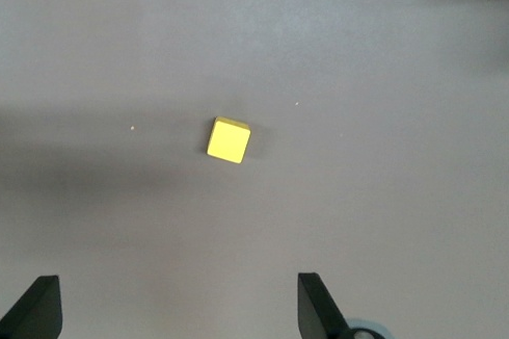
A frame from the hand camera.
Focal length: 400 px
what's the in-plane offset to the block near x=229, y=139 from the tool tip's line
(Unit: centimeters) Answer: Right by 4.6 centimetres, then up by 0.7 centimetres
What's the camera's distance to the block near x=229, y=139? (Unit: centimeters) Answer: 55.4 centimetres
